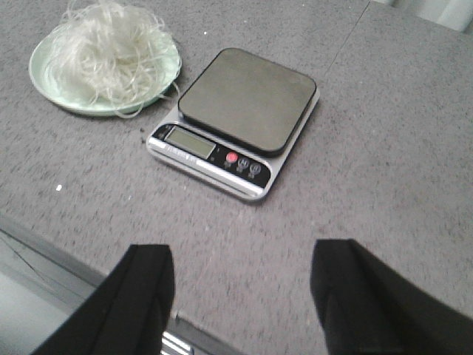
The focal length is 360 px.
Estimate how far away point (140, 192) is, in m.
0.393
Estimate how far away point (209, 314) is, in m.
0.330
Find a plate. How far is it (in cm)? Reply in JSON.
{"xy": [43, 81], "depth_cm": 45.0}
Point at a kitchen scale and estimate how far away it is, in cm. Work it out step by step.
Position in the image: (230, 132)
Endpoints: (185, 92), (291, 149)
Apparent size = √((291 - 185)² + (149 - 92)²) = 120 px
True size ≈ 14.2 cm
Depth = focal length × true size / apparent size = 360 × 14.2 / 120 = 42.6 cm
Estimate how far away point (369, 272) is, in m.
0.092
